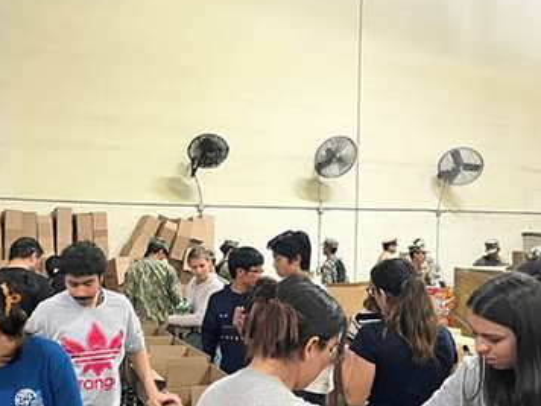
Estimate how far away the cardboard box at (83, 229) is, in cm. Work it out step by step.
Edge pixels: (83, 212), (83, 241)
Real span ≈ 31.9 cm
Span in pixels = 241 - 212 = 29 px
Focal length ≈ 680 px
Distance = focal length · real span / span in pixels = 680 · 31.9 / 29 = 748.0 cm
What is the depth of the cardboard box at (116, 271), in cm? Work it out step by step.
Edge pixels: (122, 256), (110, 289)
Real span ≈ 37.6 cm
Span in pixels = √((122 - 110)² + (289 - 256)²) = 35 px
Distance = focal length · real span / span in pixels = 680 · 37.6 / 35 = 730.5 cm
